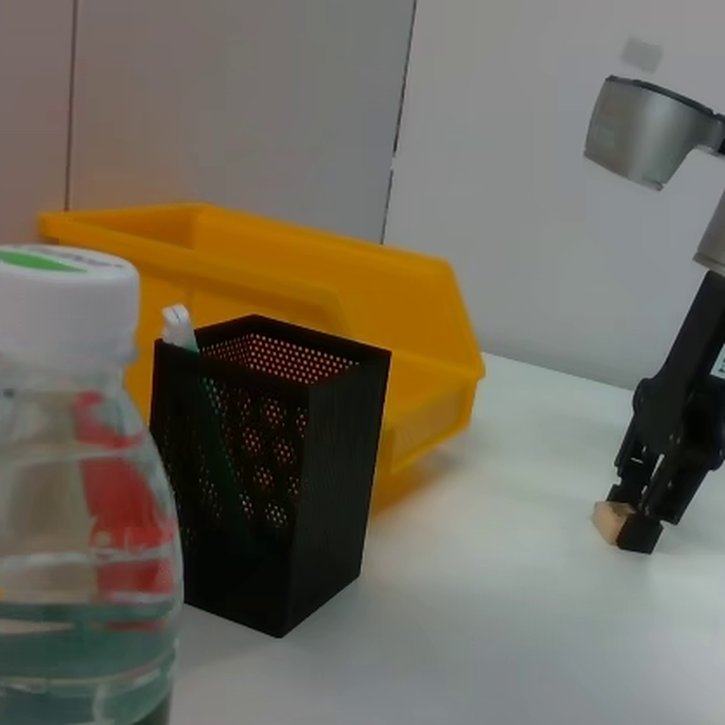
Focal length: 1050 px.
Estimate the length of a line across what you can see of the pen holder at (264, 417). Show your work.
Actual size ≈ 13.2 cm
Opposite edges: (235, 620), (277, 323)
Size in pixels = √((277 - 235)² + (620 - 323)²) = 300 px
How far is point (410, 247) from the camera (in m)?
0.959
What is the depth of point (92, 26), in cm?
56.6
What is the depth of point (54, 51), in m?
0.546
